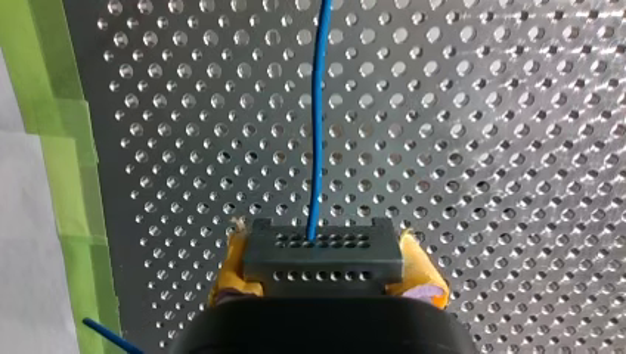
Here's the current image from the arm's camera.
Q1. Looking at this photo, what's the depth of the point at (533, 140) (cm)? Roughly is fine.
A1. 29

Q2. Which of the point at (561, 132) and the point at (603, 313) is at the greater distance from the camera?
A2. point at (603, 313)

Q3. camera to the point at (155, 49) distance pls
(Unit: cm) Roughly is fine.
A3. 29

